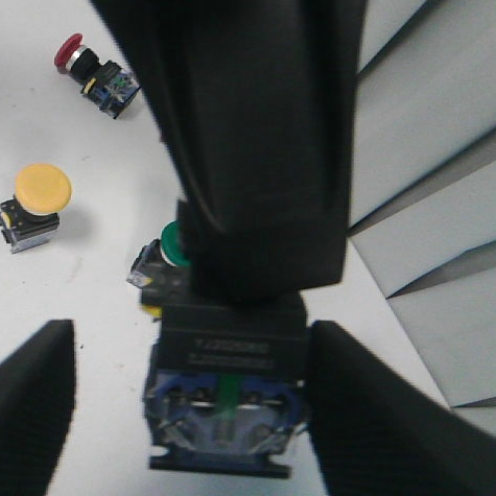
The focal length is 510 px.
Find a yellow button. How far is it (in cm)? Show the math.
Location: (43, 190)
Opposite edges: (16, 189), (71, 189)
Span in the image = 71 - 16 = 55 px
True span ≈ 3.7 cm
Depth = focal length * true span / span in the image = 510 * 3.7 / 55 = 34.3 cm
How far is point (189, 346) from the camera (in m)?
0.114
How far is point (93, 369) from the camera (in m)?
0.396
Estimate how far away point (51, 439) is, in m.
0.099
